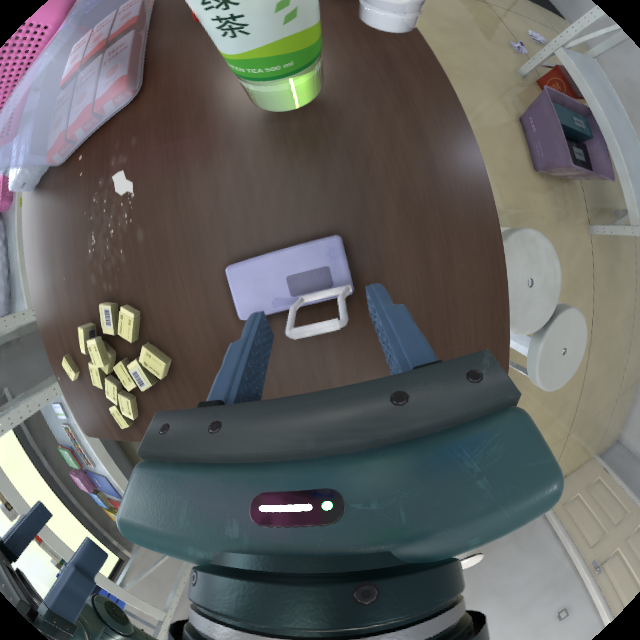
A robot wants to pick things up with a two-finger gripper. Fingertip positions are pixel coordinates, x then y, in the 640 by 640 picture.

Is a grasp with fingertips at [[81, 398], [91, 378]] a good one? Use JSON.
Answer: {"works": false, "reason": "misses"}

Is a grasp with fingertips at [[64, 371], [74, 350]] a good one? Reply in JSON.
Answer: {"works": true}

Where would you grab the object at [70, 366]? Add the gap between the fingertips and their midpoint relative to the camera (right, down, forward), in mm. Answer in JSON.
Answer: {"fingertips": [[63, 354], [82, 383]], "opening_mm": 52, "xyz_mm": [-339, 67, 223]}

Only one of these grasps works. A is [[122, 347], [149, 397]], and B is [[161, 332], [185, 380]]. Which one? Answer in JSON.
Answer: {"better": "A", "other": "slips"}

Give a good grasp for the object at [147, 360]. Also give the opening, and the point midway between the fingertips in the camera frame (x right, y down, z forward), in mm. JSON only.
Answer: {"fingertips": [[132, 347], [160, 392]], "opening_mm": 53, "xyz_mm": [-175, 51, 210]}

